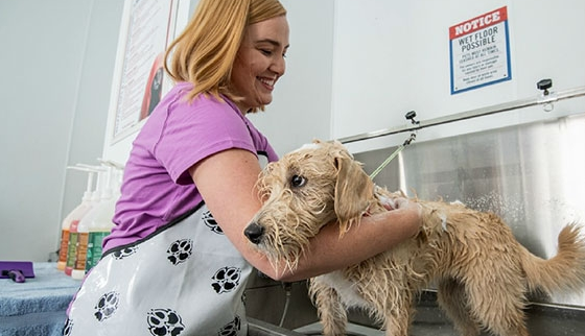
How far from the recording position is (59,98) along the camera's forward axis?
8.03 ft

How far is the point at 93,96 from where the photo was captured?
2619mm

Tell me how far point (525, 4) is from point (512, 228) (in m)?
0.78

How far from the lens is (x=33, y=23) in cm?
237

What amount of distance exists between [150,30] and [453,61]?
1396mm

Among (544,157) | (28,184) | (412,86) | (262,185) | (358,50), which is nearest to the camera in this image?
(262,185)

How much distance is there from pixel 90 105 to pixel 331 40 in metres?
1.92

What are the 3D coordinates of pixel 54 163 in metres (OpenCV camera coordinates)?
(-1.66, -0.03, 2.40)

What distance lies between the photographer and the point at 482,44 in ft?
4.15

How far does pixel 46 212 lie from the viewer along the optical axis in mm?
2337

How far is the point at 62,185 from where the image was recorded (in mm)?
2430

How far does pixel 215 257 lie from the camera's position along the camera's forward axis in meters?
0.59

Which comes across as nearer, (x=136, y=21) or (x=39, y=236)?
(x=136, y=21)

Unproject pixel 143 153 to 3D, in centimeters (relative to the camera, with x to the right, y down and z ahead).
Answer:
(-26, -2, 60)

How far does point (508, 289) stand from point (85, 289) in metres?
0.95

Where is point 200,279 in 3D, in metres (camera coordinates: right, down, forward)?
(-0.15, 0.18, 0.56)

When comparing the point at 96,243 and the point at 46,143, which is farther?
the point at 46,143

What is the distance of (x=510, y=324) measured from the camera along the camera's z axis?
0.85 meters

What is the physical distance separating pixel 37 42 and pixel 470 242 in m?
2.90

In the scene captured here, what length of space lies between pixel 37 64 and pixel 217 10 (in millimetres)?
2394

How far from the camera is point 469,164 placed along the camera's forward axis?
3.79 ft

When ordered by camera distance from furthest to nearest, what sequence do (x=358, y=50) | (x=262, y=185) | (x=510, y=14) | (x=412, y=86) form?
(x=358, y=50) > (x=412, y=86) > (x=510, y=14) > (x=262, y=185)
